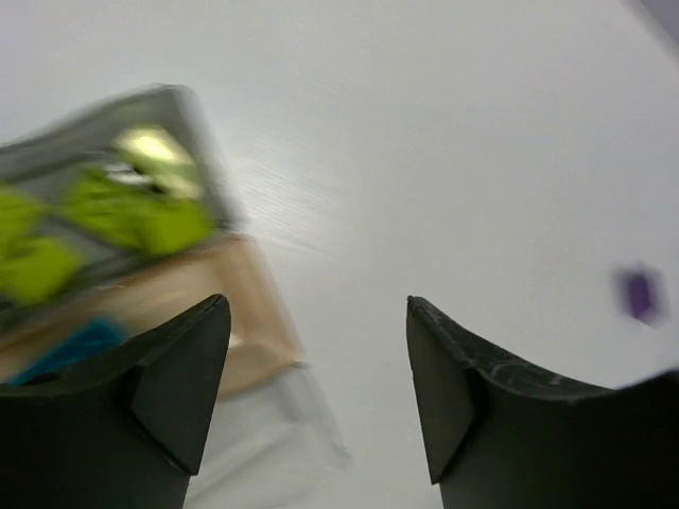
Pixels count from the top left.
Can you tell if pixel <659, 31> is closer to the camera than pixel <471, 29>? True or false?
false
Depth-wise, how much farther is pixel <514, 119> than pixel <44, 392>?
Around 341 millimeters deeper.
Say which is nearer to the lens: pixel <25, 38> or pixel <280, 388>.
Pixel <25, 38> is nearer the lens.
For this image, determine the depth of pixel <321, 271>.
319 millimeters or so.
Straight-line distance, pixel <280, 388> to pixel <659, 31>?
I'd say 598 millimeters.
